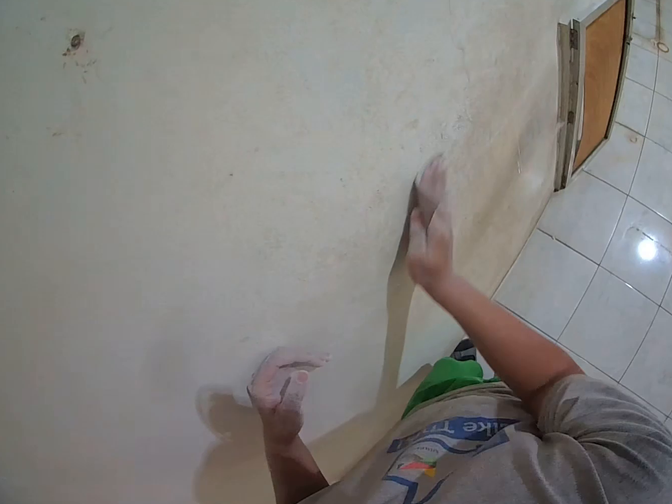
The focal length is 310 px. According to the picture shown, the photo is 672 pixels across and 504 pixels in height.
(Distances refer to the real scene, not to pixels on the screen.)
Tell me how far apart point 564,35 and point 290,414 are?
35.51 inches

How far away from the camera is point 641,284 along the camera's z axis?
82.2 centimetres

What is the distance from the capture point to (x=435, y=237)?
15.33 inches

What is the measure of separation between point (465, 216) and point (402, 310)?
22.0 cm

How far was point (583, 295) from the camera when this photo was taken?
98.3 centimetres

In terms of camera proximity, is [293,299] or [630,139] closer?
[293,299]

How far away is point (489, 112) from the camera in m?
0.416

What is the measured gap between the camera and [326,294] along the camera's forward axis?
0.381 meters

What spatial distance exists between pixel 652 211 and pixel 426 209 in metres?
1.360

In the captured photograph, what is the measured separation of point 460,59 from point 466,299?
1.052ft

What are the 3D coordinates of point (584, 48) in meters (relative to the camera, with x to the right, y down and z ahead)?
(0.597, -0.500, 0.447)

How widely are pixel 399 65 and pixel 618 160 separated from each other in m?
1.418

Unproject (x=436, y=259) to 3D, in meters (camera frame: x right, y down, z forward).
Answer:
(0.132, 0.011, 0.396)

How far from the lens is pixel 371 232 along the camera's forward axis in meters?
0.373

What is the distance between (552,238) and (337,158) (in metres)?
1.245

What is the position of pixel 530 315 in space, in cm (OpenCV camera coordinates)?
(82.1, 28.8, 111.4)

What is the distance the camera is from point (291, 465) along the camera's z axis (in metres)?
0.351

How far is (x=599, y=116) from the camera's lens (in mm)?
763

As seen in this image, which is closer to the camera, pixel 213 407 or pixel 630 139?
pixel 213 407

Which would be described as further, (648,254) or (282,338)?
(648,254)

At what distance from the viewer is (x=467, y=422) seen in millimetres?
350
